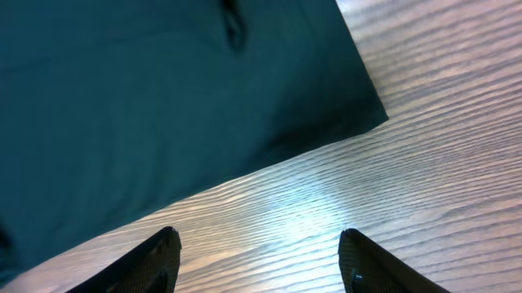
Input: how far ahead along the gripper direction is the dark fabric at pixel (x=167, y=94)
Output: 12.7 centimetres
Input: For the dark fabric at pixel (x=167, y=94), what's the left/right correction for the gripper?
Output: left: 7.0 centimetres
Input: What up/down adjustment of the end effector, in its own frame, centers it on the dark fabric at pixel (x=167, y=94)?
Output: up: 2.3 centimetres
